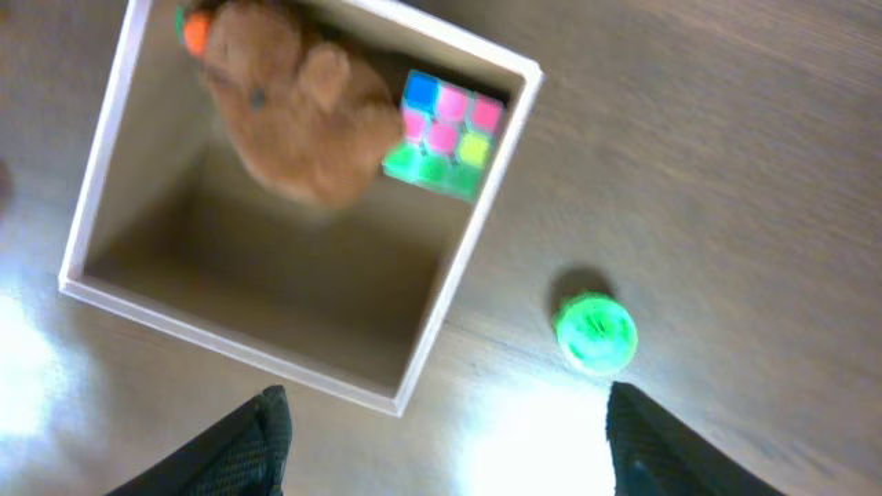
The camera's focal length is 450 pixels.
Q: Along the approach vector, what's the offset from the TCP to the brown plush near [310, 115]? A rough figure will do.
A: 16 centimeters
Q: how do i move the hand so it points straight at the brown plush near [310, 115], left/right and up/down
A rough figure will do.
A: Left: 7 centimeters, then up: 4 centimeters
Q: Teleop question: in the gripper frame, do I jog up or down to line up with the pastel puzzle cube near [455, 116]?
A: Up
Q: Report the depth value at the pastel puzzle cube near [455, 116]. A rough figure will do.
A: 25 centimeters
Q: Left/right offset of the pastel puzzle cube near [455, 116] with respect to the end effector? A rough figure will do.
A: Right: 1 centimeter
